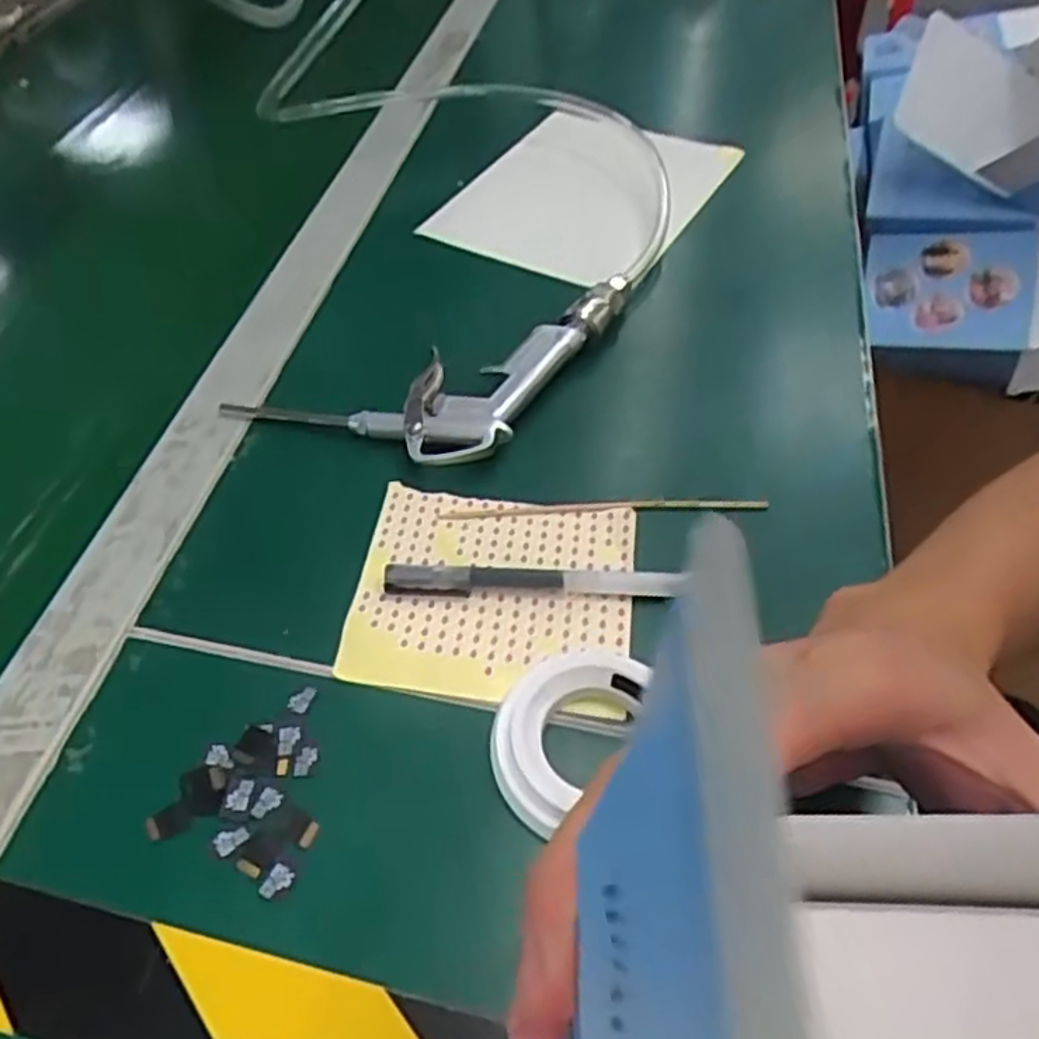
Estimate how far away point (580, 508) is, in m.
0.377
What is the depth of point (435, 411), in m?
0.406
